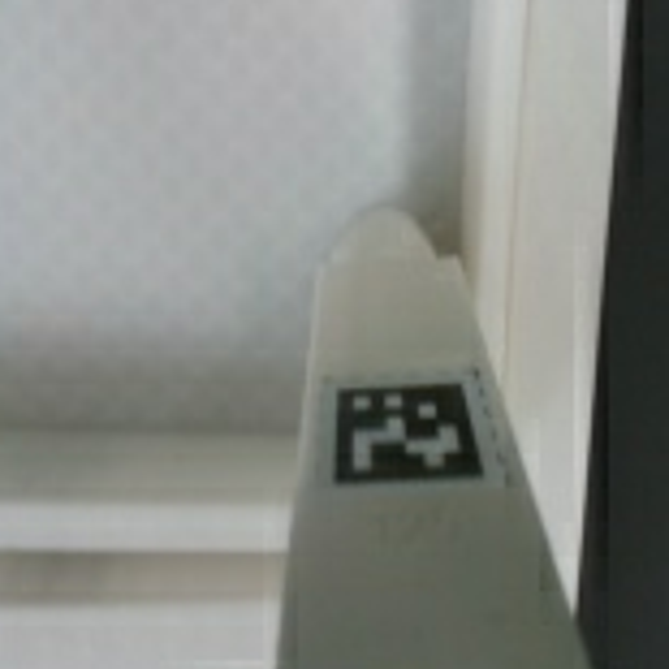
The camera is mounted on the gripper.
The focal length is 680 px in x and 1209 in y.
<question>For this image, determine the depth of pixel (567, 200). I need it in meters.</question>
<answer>About 0.149 meters</answer>
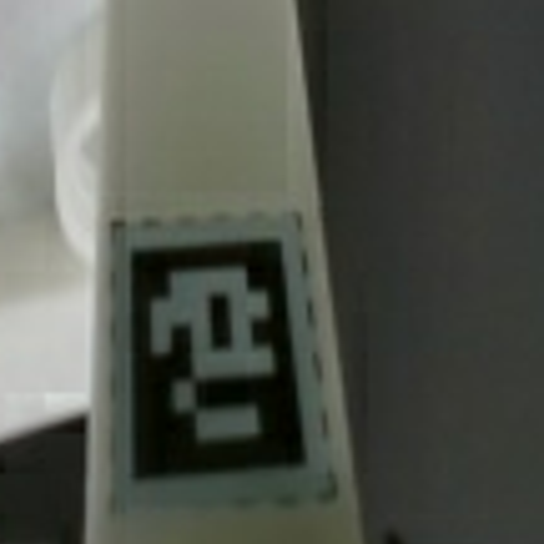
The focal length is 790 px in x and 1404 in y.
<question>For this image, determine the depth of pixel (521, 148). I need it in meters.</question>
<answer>About 0.289 meters</answer>
